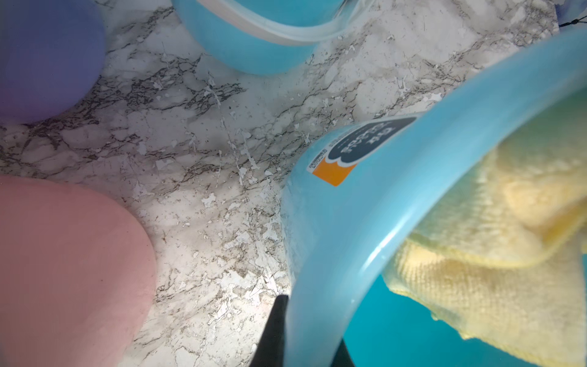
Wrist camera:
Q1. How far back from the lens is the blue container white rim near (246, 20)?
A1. around 10.8 centimetres

